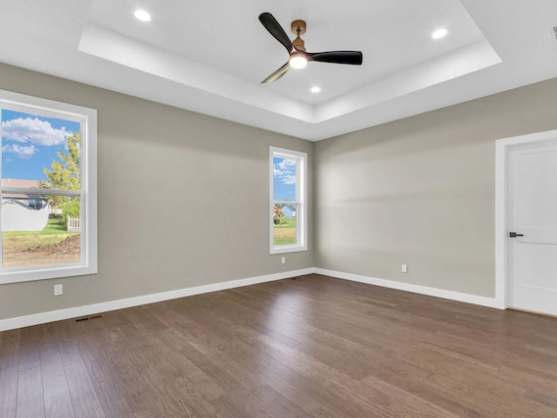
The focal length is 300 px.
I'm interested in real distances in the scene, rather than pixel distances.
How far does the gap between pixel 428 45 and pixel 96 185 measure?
431 centimetres

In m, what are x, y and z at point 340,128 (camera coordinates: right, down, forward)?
(1.15, -1.49, 5.46)

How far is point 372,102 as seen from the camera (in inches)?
169

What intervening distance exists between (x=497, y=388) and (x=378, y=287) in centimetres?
297

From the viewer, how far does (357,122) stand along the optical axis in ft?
16.8

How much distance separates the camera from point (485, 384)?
2095 mm

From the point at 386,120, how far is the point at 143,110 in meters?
3.81

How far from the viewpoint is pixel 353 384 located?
2125 millimetres

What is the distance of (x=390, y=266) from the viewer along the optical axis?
4985 millimetres

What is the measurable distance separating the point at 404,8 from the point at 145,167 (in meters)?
3.62

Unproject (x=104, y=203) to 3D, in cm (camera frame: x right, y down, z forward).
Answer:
(-222, -7, 385)

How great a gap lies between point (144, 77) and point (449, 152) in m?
4.23

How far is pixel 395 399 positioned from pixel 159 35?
13.1 ft

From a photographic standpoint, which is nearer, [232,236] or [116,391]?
[116,391]

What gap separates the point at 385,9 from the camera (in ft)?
9.14

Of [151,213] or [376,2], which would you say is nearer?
[376,2]

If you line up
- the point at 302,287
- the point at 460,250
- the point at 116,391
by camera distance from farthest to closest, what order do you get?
the point at 302,287, the point at 460,250, the point at 116,391

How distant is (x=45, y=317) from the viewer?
3435mm

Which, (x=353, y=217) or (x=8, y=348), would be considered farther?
(x=353, y=217)

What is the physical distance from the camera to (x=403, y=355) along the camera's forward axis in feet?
8.36

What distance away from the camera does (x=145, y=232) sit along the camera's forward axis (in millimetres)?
4181

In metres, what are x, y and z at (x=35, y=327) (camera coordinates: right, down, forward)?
(-2.64, 1.29, 3.30)

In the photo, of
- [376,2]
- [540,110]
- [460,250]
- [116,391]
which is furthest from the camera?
[460,250]
